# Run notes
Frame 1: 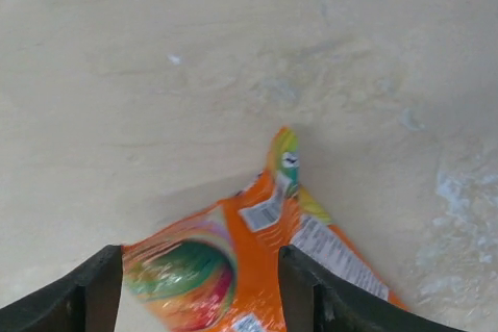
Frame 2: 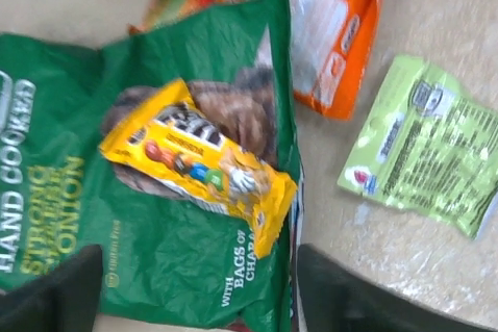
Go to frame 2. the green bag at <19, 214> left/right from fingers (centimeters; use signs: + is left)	11.1
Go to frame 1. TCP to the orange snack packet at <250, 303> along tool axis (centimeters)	0.9
